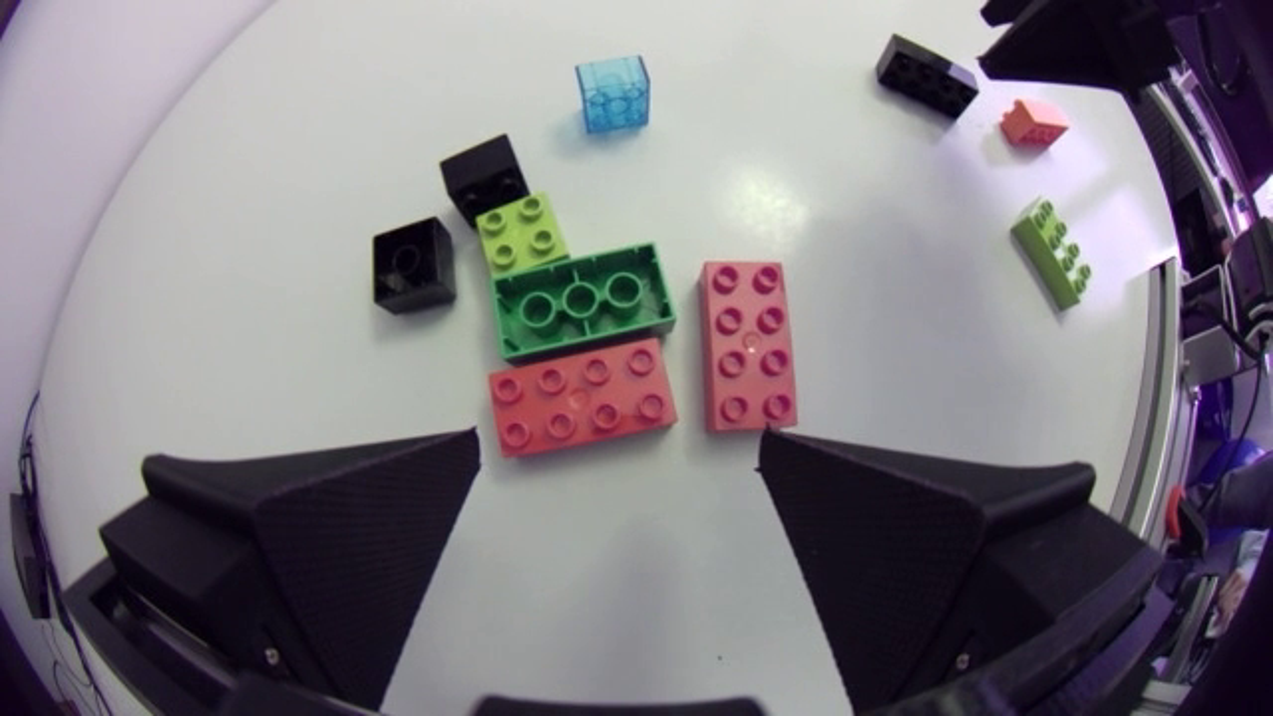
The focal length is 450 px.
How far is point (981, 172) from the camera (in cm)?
19.8
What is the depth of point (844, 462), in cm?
7.3
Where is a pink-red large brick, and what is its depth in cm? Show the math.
Pixel: (748, 370)
Edges: (744, 263), (752, 428)
Span in the image = sqrt((752 - 744)^2 + (428 - 263)^2) = 165 px
True span: about 6.1 cm
Depth = focal length * true span / span in the image = 450 * 6.1 / 165 = 16.6 cm
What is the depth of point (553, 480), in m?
0.166
